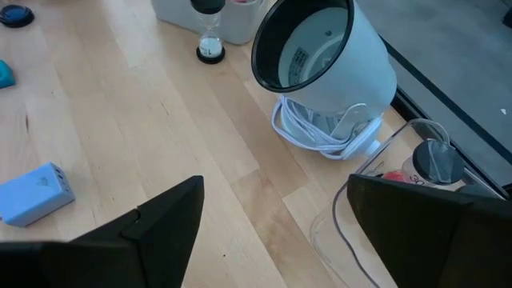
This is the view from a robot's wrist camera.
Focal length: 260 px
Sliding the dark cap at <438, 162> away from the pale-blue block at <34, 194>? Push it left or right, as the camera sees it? Right.
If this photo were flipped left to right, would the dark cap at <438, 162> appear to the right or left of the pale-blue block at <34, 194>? Left.
